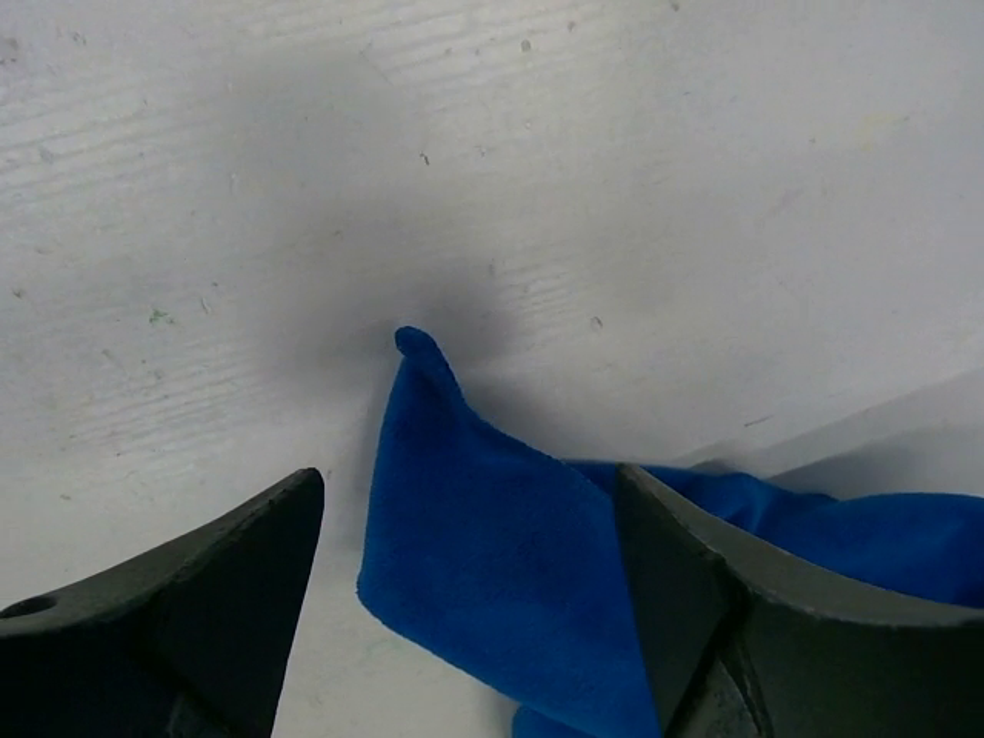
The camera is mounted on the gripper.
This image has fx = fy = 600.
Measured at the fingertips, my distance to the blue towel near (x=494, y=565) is 54 mm.
